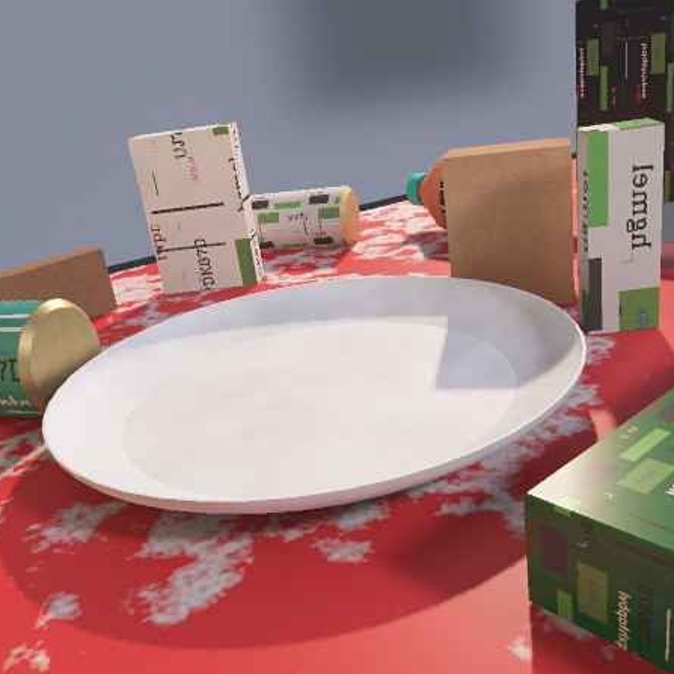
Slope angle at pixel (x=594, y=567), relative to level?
about 90 degrees
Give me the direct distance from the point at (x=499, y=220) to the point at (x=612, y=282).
about 8.7 centimetres
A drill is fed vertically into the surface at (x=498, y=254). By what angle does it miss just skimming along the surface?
about 0 degrees
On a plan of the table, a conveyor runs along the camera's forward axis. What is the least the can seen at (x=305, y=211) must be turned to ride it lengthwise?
about 71 degrees
